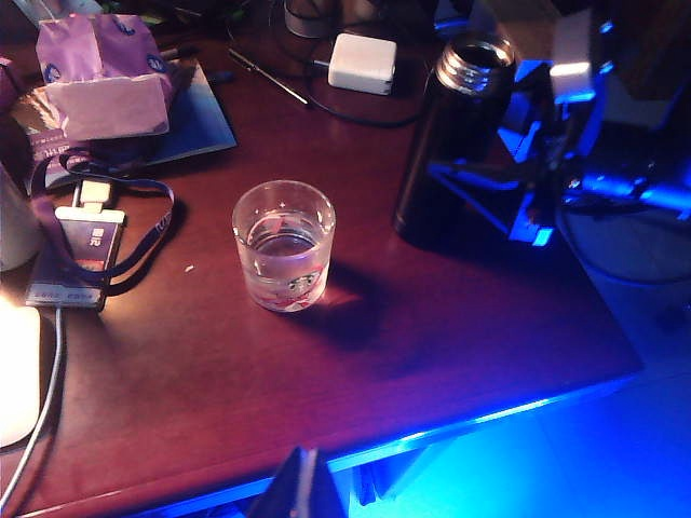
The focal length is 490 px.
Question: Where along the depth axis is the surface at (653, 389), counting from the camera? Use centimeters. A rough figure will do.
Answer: 130 cm

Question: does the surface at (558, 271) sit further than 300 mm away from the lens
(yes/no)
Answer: yes

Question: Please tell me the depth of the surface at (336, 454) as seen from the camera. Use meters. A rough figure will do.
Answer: 0.38 m

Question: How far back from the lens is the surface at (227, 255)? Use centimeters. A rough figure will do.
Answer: 46 cm

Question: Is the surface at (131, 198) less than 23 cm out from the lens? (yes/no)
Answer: no

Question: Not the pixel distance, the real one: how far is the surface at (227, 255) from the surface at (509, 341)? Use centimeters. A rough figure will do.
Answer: 27 cm

